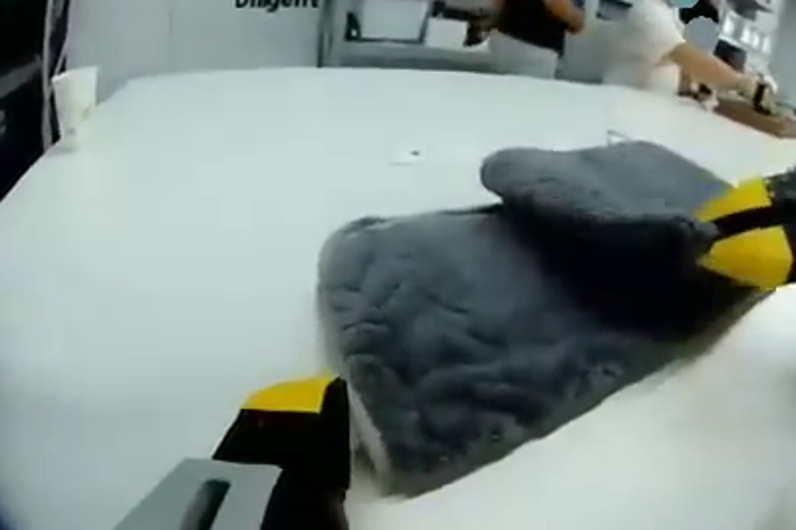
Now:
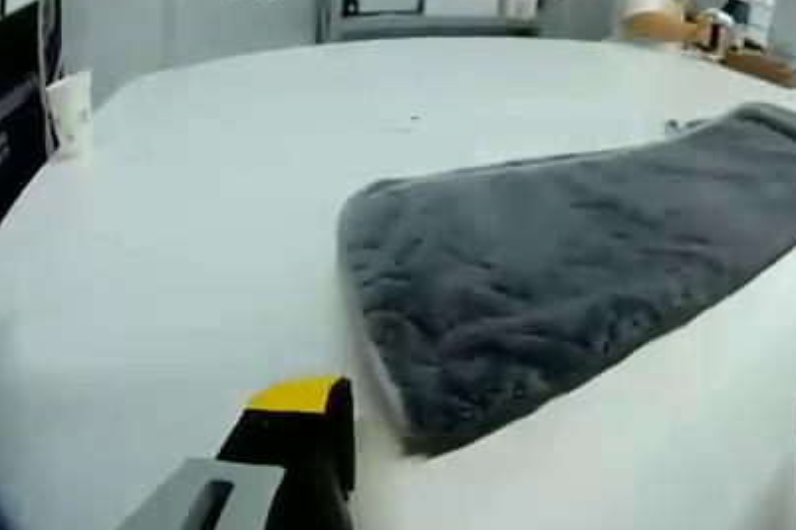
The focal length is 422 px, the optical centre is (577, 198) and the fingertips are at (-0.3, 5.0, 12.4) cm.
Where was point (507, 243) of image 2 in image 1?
[484, 289]
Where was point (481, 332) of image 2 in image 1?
[456, 379]
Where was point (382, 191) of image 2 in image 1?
[365, 229]
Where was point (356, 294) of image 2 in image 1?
[336, 336]
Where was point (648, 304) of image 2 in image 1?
[620, 355]
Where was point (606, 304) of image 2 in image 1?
[579, 354]
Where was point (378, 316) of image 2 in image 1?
[357, 360]
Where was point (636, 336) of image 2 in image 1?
[609, 384]
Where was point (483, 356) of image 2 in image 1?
[458, 402]
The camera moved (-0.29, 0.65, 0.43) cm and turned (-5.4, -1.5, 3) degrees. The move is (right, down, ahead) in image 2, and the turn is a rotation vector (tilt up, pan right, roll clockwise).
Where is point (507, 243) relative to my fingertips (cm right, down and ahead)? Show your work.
Match in image 1: (484, 289)
Lens distortion: small
Corrected for the turn = (484, 289) rotated by (5.4, 1.5, -3) degrees = (501, 252)
Shift in y = 252 - 243 = 9 px, too small to triangulate
Estimated depth ≈ 21.3 cm
Right of the camera = (x - centre x) × depth / focal length = (507 - 577) × 21.3 / 422 = -3.5 cm
Down from the camera = (y - centre y) × depth / focal length = (243 - 198) × 21.3 / 422 = 2.3 cm
From the fingertips = (right, down, depth) - fingertips = (-3.5, 2.3, 21.3) - (-0.3, 5.0, 12.4) = (-3.2, -2.7, 8.9) cm
Is that point where the fingertips would close? no
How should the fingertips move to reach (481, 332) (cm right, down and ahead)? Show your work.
Match in image 1: (456, 379)
Lens distortion: too large to triangulate
Estimated depth ≈ 15.4 cm
Right of the camera ≈ -3.7 cm
Down from the camera ≈ 5.2 cm
From the fingertips = (right, down, depth) - fingertips = (-3.7, 5.2, 15.4) - (-0.3, 5.0, 12.4) = (-3.4, 0.2, 3.0) cm
Is that point where the fingertips would close? no
